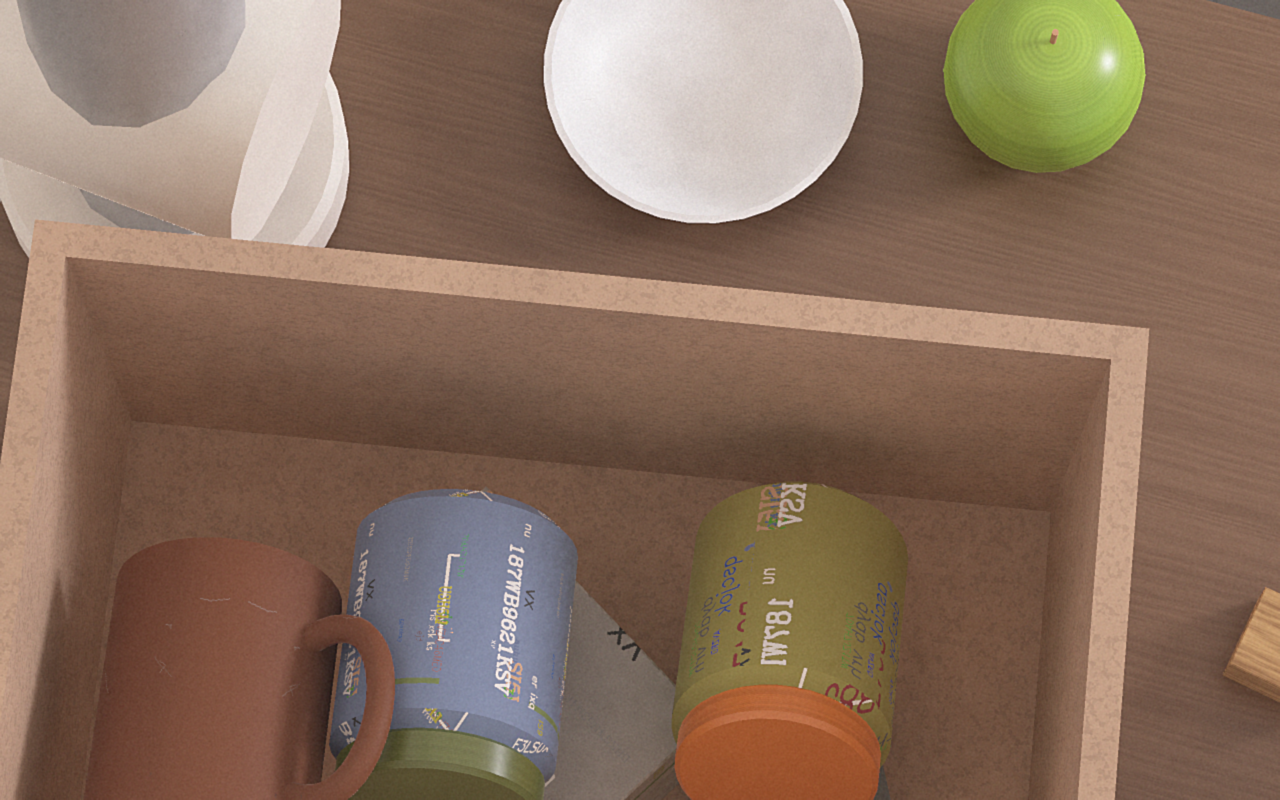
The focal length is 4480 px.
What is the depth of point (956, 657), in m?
1.71
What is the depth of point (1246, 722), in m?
1.71
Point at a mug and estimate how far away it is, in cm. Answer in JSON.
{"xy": [230, 678], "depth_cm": 152.9}
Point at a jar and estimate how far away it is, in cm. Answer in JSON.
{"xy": [461, 645], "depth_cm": 153.8}
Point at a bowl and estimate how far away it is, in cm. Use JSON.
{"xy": [703, 99], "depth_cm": 176.5}
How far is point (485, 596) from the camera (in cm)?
154.8
